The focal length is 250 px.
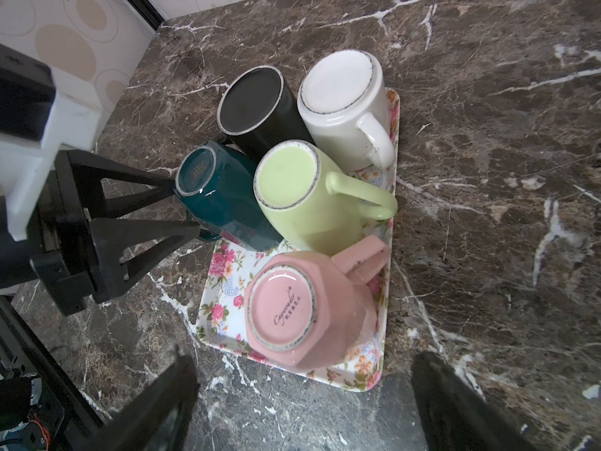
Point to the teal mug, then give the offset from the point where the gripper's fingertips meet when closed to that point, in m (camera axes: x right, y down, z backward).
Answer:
(219, 196), offset (-0.073, -0.074, -0.124)

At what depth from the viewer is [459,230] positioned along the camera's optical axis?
0.749 feet

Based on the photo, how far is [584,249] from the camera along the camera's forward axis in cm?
18.9

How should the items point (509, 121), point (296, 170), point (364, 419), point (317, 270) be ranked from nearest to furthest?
point (317, 270), point (296, 170), point (364, 419), point (509, 121)

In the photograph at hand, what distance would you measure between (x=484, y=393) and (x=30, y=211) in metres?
0.322

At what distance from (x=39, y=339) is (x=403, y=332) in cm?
60.4

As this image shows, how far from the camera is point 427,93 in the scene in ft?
0.929

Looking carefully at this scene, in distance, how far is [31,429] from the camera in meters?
0.362

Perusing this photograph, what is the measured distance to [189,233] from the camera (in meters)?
0.226

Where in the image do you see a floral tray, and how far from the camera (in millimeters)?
[219,312], 306 millimeters

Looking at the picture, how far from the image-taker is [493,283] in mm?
206

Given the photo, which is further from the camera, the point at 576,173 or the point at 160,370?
the point at 160,370

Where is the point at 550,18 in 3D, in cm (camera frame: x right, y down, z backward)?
(25.6, -19.8, -25.2)

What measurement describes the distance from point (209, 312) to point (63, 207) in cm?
18.1

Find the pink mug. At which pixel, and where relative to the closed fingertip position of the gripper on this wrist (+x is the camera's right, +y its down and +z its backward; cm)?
[298,309], offset (-0.4, -0.4, -5.5)

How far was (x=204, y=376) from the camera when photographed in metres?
0.293

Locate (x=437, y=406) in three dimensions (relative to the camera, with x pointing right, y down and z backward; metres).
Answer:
(0.043, 0.053, -0.078)

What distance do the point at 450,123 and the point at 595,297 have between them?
0.179 m

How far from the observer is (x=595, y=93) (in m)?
0.216

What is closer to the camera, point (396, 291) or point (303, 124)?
point (396, 291)
